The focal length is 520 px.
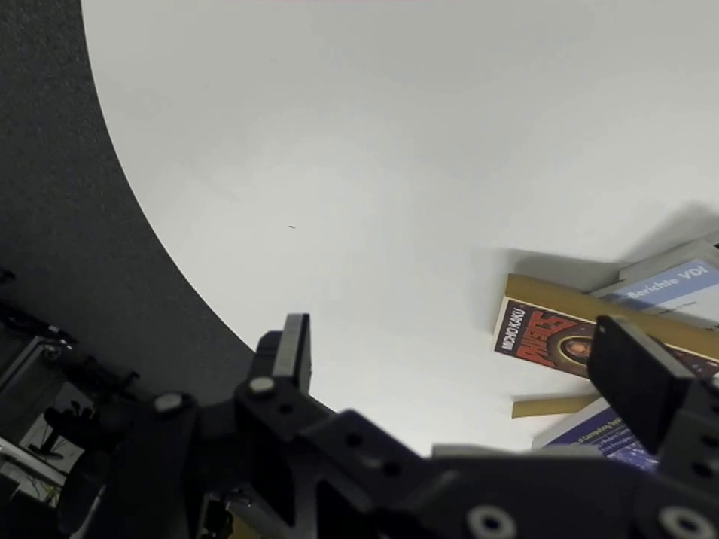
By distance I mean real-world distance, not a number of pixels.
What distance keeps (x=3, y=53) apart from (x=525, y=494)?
213.7 centimetres

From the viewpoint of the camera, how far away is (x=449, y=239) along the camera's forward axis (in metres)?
0.516

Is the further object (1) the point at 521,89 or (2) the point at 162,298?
(2) the point at 162,298

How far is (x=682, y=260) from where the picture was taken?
1.355ft

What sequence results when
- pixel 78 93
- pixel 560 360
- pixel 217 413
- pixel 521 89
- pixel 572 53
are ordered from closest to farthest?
pixel 217 413
pixel 572 53
pixel 521 89
pixel 560 360
pixel 78 93

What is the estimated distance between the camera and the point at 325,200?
0.531 metres

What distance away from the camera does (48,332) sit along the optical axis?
11.264 feet

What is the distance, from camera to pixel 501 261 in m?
0.515

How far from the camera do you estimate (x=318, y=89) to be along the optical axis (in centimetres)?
43.3

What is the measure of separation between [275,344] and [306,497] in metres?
0.047

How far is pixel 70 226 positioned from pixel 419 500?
8.853ft

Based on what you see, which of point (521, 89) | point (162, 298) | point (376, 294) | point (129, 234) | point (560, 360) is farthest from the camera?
point (162, 298)

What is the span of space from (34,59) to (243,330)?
144.4 cm

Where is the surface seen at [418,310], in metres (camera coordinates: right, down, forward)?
(0.070, 0.049, 0.621)

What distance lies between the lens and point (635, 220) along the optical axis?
0.431 m

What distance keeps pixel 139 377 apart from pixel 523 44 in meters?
3.739

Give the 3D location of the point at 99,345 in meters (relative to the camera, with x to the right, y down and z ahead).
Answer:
(-1.728, 0.502, 3.377)

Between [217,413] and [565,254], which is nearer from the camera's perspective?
[217,413]

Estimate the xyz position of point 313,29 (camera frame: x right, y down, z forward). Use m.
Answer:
(-0.035, -0.184, 0.394)

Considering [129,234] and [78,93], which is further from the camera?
[129,234]

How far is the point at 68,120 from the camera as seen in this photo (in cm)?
182.4

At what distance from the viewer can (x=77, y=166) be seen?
6.609ft

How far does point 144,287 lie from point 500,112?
8.273 feet
